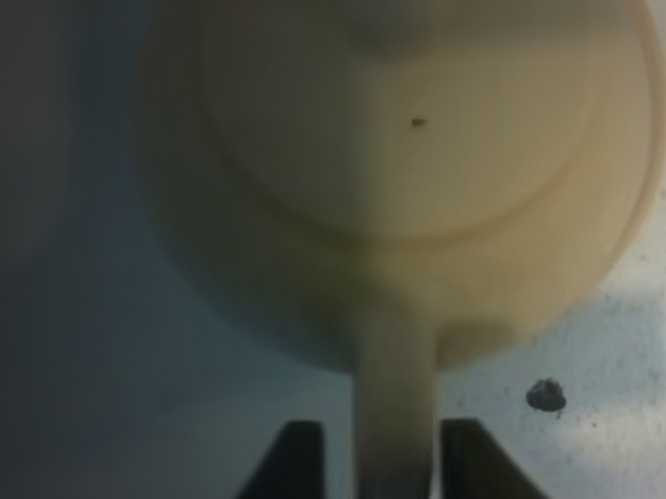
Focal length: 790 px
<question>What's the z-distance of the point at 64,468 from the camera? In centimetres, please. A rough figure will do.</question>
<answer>18</answer>
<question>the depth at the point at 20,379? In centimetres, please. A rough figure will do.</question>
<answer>18</answer>
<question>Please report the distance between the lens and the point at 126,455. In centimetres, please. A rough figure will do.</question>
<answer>18</answer>
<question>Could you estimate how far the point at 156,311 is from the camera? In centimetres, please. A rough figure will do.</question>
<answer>18</answer>
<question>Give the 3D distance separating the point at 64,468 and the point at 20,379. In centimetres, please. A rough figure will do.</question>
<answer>2</answer>
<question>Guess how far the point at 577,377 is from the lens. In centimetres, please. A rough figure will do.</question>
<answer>18</answer>
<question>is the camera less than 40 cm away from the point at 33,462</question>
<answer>yes</answer>
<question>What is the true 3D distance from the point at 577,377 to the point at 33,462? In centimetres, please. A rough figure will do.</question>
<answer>12</answer>
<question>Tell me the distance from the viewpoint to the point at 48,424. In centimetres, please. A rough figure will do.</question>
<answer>18</answer>
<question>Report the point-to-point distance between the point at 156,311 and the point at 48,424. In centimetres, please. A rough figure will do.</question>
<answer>3</answer>
